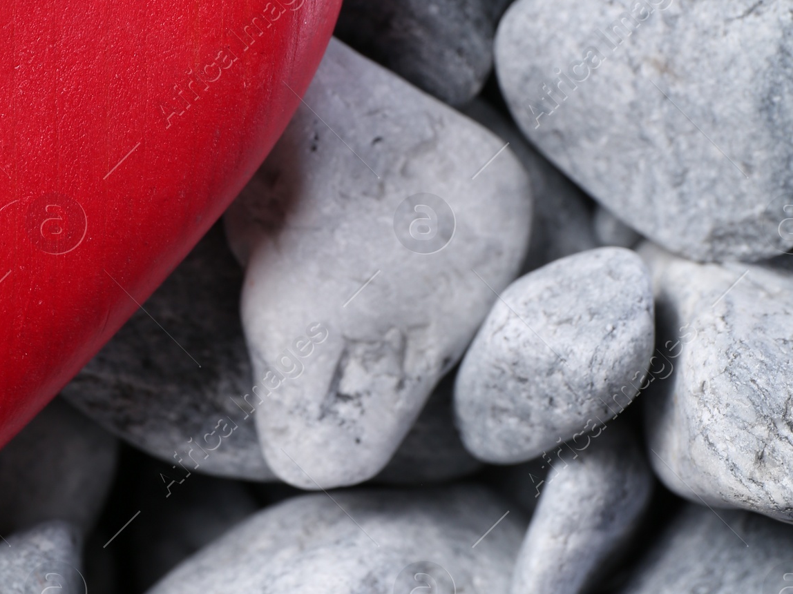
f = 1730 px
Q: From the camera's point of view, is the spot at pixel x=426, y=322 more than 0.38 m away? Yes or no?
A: no
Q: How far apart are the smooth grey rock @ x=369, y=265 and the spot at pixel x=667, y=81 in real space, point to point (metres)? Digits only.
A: 0.036
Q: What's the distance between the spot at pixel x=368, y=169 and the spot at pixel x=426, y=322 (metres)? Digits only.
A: 0.017
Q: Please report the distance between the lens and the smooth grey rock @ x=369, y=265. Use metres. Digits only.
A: 0.177
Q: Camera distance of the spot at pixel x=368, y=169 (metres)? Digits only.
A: 0.179
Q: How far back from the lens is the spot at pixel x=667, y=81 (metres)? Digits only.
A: 0.175
